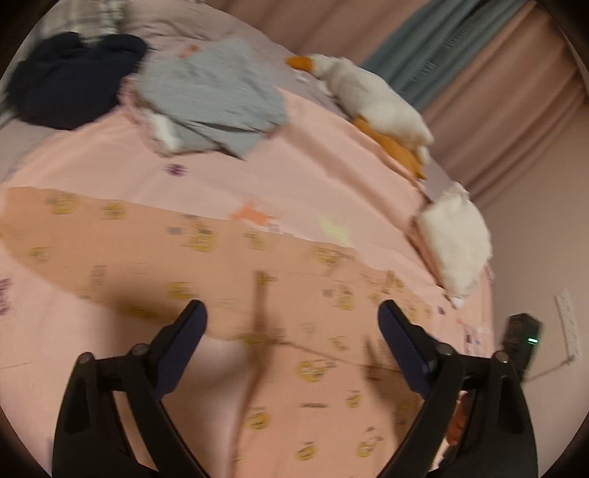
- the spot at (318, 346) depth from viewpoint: 0.24 m
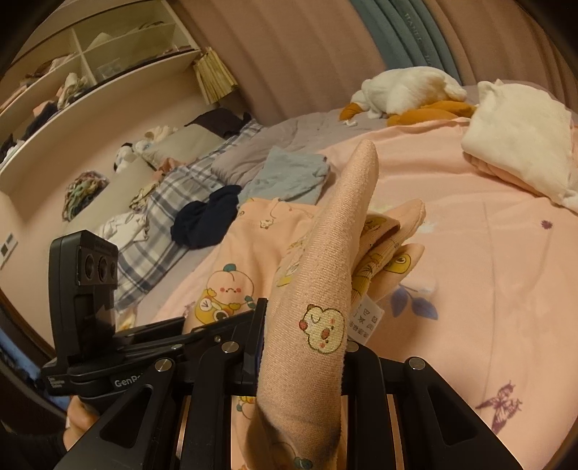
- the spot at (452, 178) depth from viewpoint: 0.37 m
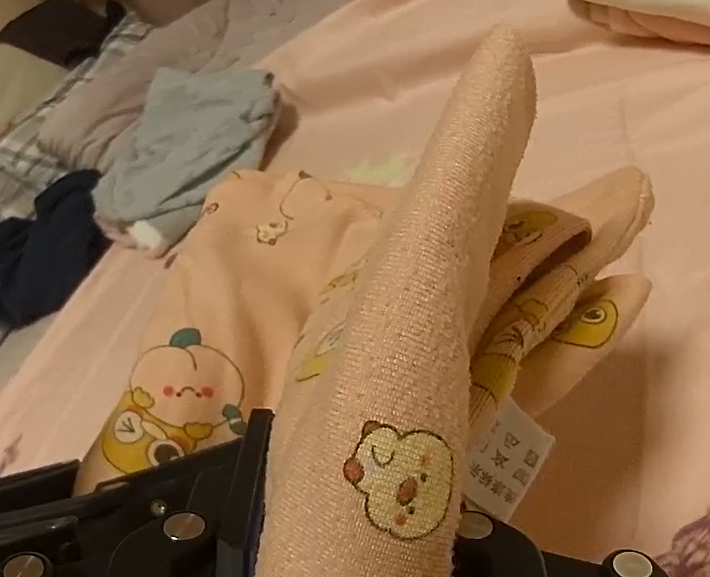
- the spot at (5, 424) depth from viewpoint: 0.52 m
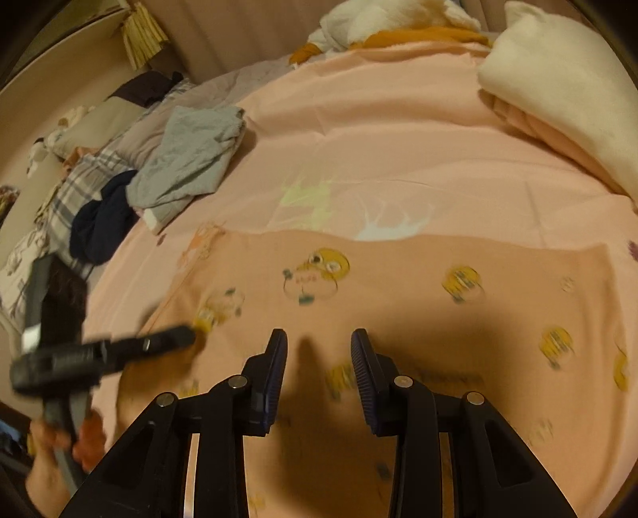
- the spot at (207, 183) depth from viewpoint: 0.35 m
